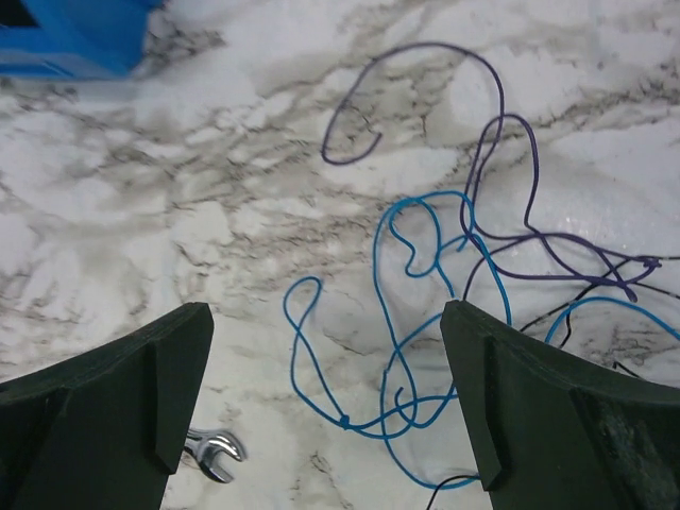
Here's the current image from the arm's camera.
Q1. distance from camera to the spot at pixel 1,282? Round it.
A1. About 12 in

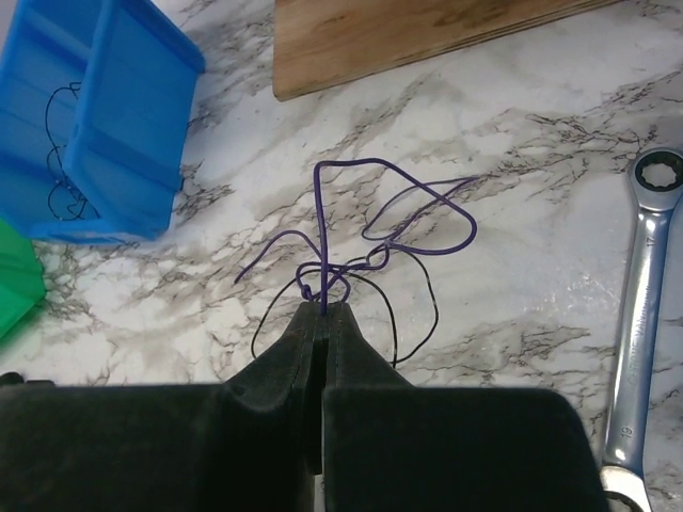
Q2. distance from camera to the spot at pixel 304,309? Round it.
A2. About 5 in

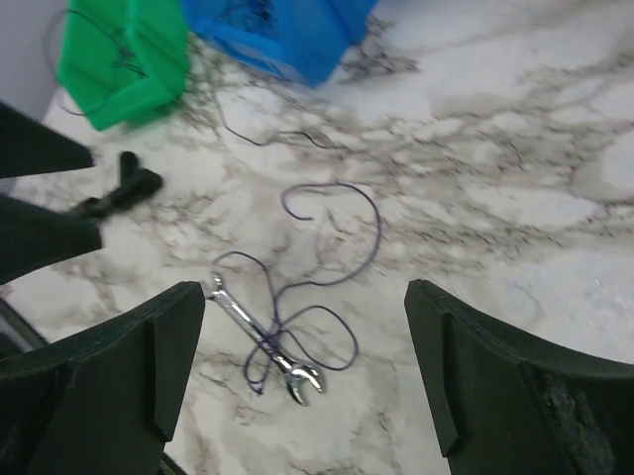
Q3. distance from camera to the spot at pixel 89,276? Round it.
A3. About 17 in

